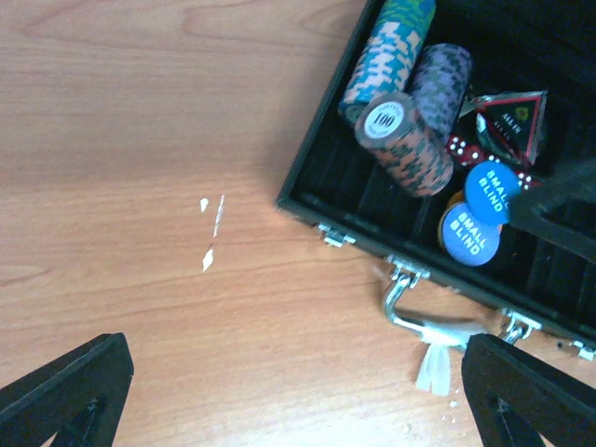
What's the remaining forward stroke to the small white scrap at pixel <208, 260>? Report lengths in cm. Approx. 14 cm.
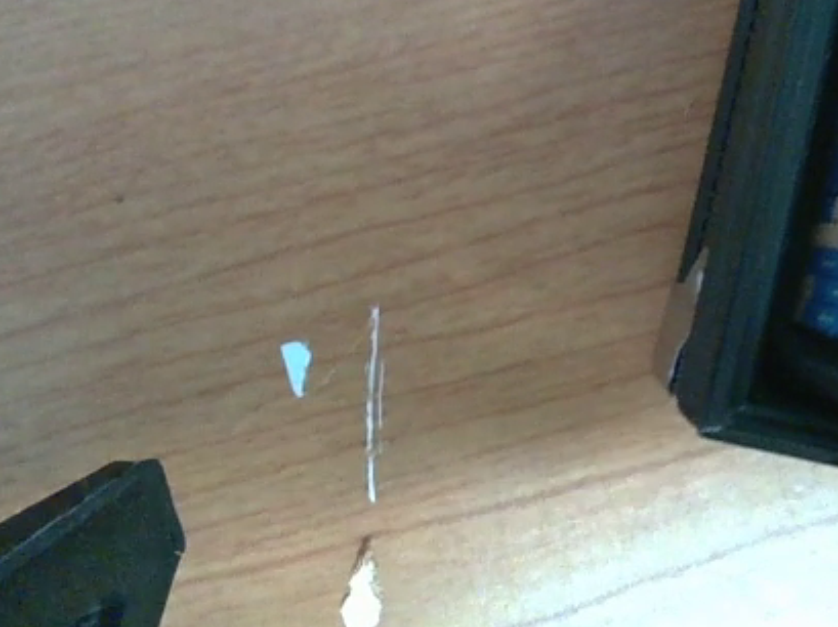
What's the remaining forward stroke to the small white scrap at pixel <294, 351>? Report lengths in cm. Approx. 3 cm.
